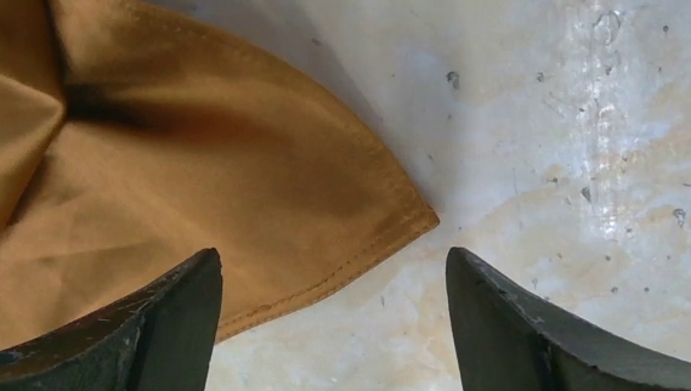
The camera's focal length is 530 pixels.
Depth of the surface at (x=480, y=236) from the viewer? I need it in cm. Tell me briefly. The depth is 17.9 cm.
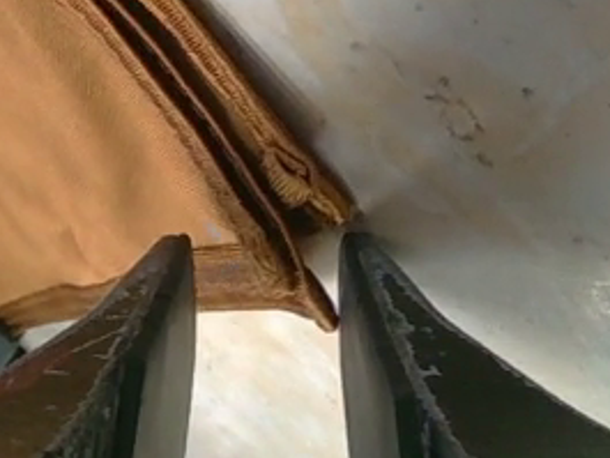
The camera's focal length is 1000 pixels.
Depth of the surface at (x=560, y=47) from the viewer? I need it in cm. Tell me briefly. The depth is 9.0 cm.
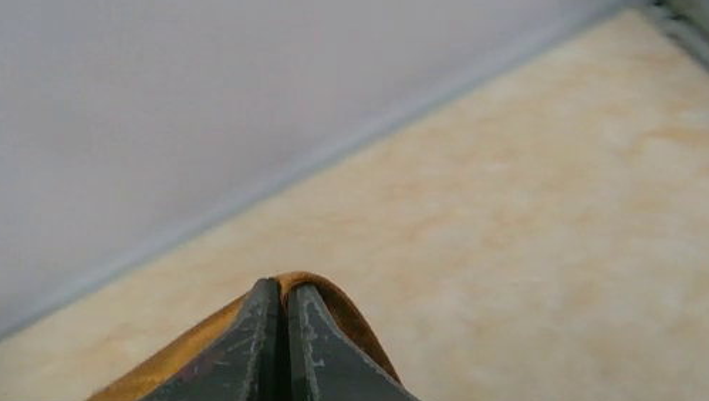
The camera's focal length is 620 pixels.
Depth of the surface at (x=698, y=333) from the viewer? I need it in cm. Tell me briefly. The depth is 45.7 cm.
